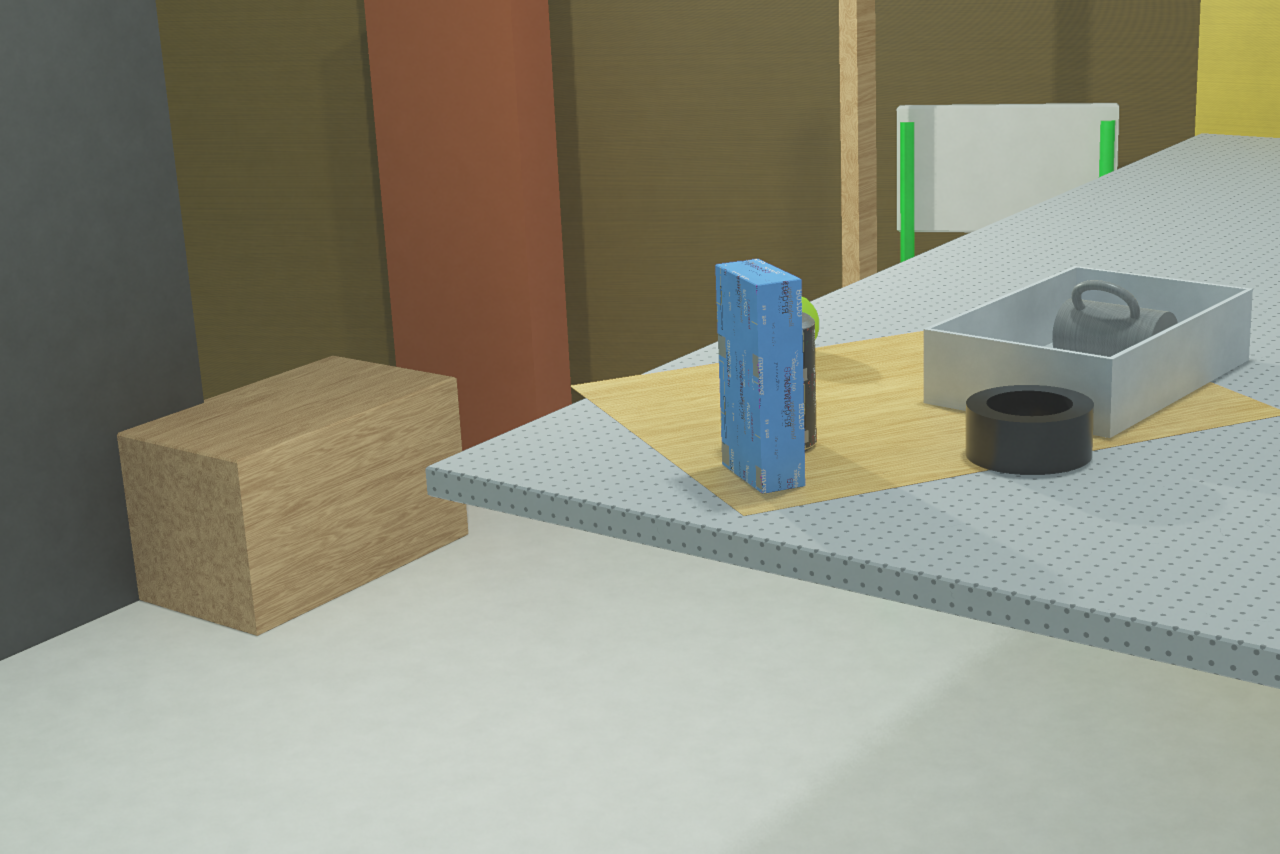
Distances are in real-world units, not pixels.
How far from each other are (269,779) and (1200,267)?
1.621 m

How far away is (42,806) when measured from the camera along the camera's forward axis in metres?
2.975

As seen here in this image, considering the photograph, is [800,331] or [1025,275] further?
[1025,275]

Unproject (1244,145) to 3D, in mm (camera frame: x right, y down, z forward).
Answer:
(978, -455, 3109)

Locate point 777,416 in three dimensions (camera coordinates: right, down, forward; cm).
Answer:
(11.7, -0.9, 164.0)

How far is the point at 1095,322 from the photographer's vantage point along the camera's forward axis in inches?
75.78

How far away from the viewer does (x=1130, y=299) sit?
189.3cm

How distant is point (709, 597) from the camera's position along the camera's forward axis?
3.635m

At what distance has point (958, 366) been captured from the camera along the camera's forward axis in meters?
1.843

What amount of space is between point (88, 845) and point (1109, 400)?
1.789 m

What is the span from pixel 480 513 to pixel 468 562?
0.917ft

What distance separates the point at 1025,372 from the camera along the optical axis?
1796mm

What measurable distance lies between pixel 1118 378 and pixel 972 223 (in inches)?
81.49

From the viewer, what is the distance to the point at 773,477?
1655mm

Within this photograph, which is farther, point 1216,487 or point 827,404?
point 827,404

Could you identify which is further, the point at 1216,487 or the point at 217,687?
the point at 217,687

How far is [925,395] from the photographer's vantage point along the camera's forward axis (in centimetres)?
187.7
